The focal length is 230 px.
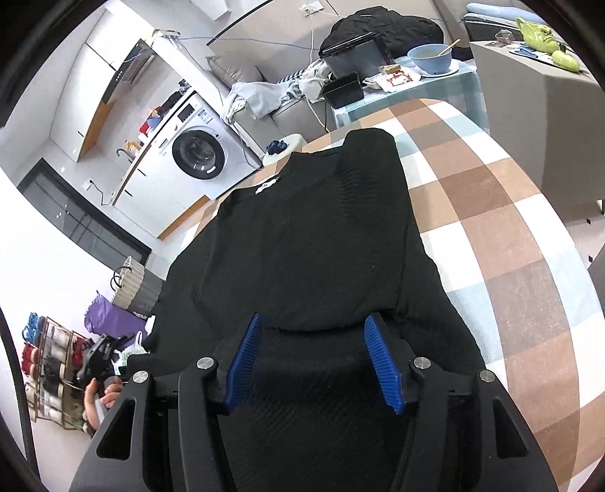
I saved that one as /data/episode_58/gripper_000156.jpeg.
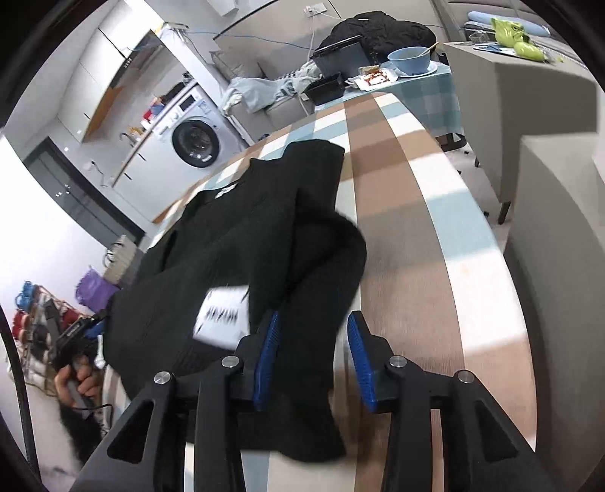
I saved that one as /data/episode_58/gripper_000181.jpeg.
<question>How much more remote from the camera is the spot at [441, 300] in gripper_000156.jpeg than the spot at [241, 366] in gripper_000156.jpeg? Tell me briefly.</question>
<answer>Roughly 63 millimeters farther from the camera.</answer>
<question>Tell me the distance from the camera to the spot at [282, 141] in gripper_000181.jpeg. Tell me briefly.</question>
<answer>432 millimeters from the camera.</answer>
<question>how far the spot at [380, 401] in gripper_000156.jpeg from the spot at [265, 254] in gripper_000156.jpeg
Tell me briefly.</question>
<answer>Estimated: 223 millimeters.</answer>
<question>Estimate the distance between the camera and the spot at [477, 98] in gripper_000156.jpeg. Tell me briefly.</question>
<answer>Roughly 524 millimeters from the viewpoint.</answer>
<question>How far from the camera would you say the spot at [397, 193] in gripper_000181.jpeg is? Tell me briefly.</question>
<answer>About 198 millimeters.</answer>
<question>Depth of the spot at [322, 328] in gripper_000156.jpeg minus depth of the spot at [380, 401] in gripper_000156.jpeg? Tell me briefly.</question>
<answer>Looks like 57 millimeters.</answer>
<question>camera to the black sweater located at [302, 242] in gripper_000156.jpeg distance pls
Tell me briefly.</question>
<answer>Somewhere near 270 millimeters.</answer>
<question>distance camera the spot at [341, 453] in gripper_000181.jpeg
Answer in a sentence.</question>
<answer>That's 99 millimeters.</answer>
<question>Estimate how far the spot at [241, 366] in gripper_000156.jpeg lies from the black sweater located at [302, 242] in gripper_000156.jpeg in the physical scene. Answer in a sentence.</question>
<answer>That's roughly 196 millimeters.</answer>
